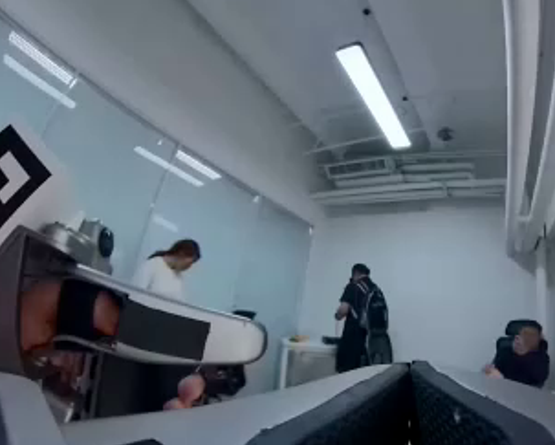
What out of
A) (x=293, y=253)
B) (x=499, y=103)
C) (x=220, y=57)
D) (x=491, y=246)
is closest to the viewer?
(x=499, y=103)

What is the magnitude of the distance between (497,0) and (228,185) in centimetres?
301.9

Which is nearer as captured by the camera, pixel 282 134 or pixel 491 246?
pixel 491 246

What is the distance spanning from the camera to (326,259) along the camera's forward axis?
3.98 m

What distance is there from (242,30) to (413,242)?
10.067 ft

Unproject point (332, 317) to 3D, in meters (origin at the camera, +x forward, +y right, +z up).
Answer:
(3.600, 0.666, -1.275)

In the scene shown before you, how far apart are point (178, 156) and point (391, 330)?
116.01 inches

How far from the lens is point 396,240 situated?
335.6 centimetres

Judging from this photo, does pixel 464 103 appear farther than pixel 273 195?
No

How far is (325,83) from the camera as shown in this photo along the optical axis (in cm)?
286.9

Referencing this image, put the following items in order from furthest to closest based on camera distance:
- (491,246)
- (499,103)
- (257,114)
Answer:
(257,114), (491,246), (499,103)

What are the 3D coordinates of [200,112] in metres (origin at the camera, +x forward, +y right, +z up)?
(2.904, -0.818, 1.075)

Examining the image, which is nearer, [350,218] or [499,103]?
[499,103]

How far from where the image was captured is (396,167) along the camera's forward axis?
124.20 inches

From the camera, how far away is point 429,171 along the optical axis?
291.7cm

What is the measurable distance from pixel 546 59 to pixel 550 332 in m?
2.42

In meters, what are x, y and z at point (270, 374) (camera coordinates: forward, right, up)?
(3.250, -0.195, -1.796)

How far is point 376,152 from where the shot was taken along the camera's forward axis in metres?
3.56

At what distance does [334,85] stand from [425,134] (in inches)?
48.13

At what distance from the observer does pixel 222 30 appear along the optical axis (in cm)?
271.2

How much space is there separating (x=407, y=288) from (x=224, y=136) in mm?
2713

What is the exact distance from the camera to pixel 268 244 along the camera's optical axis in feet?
11.65

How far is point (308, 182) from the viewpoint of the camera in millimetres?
4075
